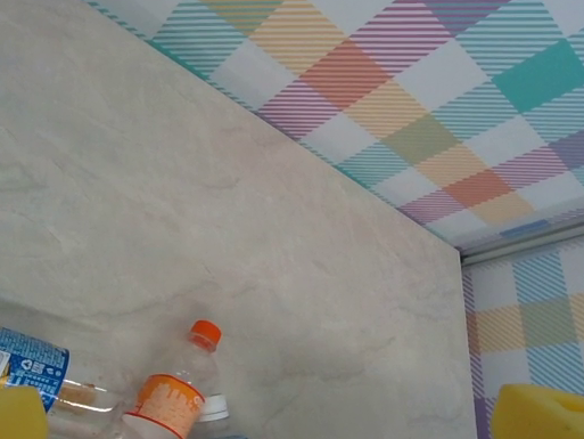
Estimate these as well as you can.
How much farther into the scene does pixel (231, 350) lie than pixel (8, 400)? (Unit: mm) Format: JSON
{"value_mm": 410}
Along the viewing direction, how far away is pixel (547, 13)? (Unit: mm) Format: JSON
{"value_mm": 517}
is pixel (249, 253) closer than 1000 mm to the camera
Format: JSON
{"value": true}
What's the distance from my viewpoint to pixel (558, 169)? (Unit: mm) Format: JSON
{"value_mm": 746}
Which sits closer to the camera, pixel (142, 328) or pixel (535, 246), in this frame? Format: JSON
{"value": "pixel (142, 328)"}
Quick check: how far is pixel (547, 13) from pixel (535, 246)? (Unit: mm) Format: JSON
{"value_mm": 516}
